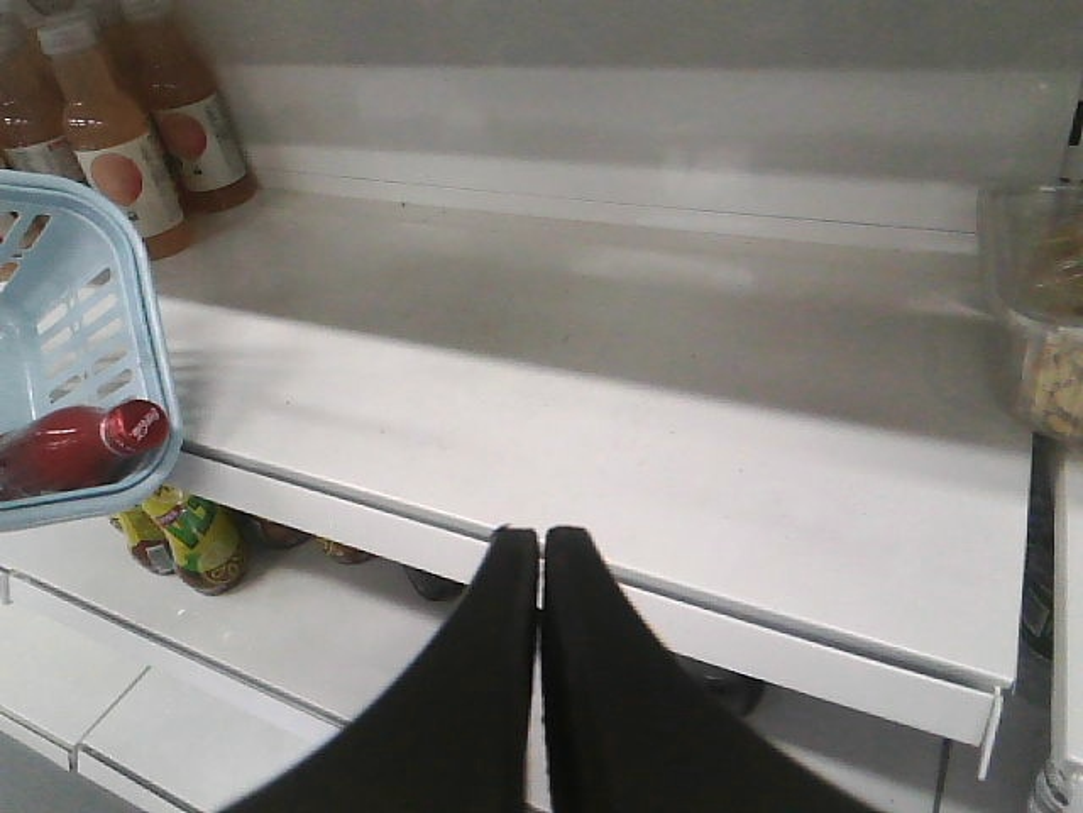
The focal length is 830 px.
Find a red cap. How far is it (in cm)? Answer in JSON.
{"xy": [137, 424], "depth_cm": 45.5}
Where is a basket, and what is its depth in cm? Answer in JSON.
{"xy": [80, 322], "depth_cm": 56.0}
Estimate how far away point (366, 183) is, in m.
0.828
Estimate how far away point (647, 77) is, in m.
0.617
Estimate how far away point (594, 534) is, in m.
0.412
